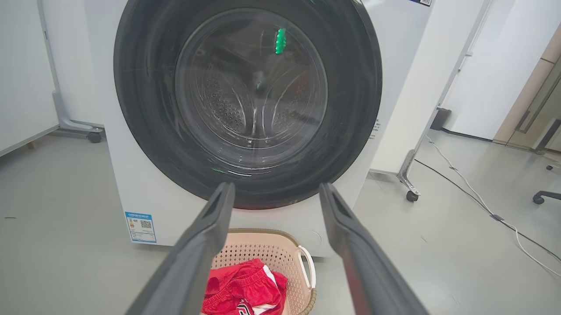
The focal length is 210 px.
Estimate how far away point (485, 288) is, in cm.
75.2
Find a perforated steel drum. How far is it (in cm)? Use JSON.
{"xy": [228, 110], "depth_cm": 45.7}
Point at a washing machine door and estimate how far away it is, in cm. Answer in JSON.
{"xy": [247, 100], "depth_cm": 44.8}
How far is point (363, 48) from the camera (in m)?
0.341
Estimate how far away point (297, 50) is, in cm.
38.5
